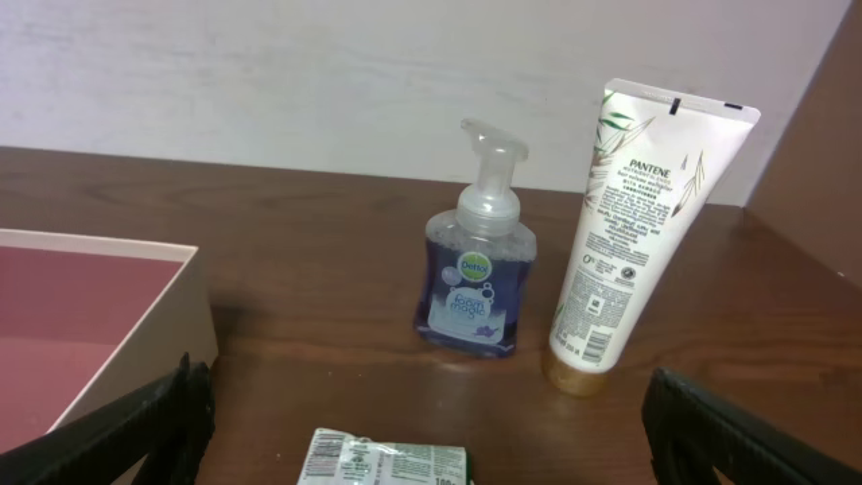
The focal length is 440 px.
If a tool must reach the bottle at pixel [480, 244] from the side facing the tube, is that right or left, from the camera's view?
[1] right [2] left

1

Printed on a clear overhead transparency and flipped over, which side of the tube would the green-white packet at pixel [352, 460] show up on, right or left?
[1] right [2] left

1

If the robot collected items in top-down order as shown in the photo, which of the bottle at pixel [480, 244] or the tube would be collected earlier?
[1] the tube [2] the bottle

1

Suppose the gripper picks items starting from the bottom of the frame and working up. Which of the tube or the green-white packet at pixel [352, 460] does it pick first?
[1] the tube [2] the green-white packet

2

